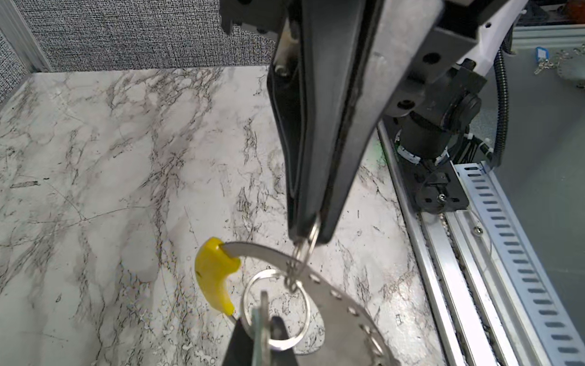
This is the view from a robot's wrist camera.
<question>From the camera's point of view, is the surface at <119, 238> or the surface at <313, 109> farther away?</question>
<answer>surface at <119, 238></answer>
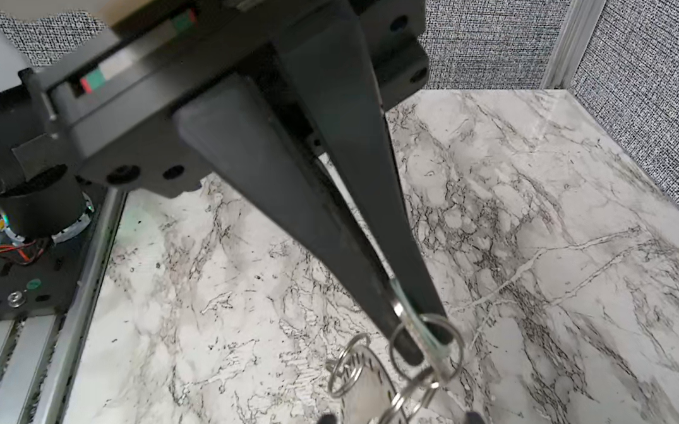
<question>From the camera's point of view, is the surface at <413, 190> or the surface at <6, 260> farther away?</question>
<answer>surface at <413, 190></answer>
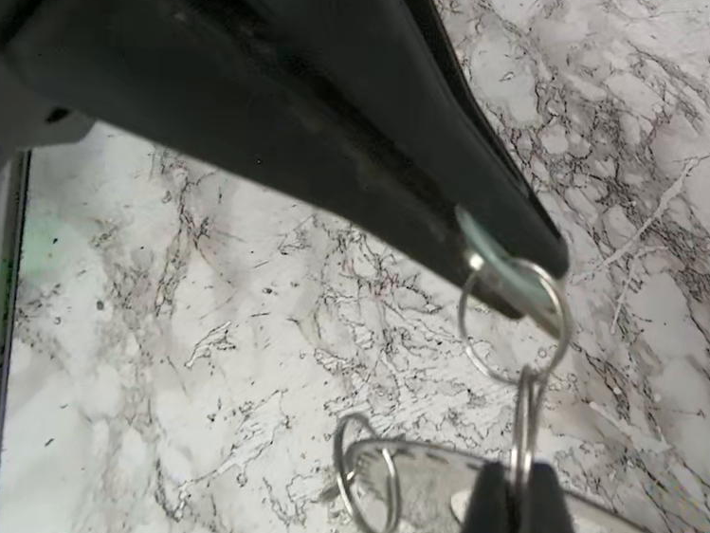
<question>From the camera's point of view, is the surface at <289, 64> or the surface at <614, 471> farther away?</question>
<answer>surface at <614, 471></answer>
